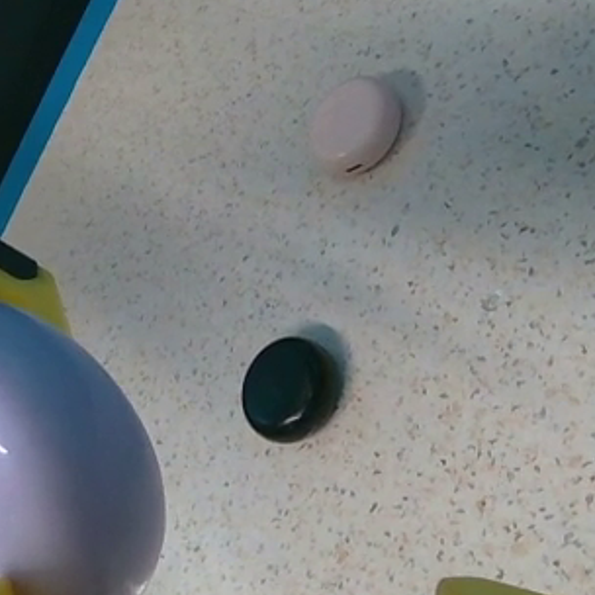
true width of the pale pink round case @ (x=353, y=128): 5.0 centimetres
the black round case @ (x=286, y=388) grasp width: 4.5 centimetres
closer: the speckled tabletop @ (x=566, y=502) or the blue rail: The speckled tabletop
